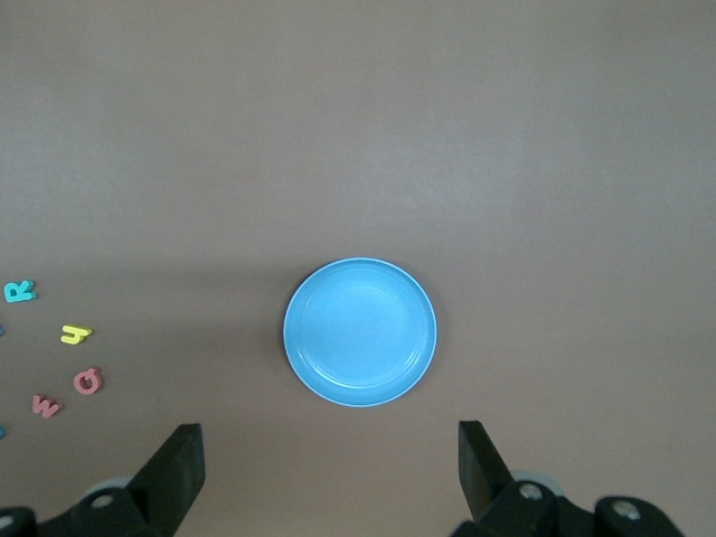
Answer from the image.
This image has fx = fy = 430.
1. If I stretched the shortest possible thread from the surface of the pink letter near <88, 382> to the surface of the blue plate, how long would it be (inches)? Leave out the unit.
10.1
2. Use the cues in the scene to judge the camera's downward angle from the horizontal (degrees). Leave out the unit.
83
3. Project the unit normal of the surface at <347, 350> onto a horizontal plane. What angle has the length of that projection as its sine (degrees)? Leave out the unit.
1
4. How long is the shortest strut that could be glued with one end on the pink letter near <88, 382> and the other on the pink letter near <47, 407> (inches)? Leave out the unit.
1.2
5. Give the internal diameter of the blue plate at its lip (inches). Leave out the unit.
7.3
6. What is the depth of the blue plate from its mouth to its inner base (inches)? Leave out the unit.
0.7
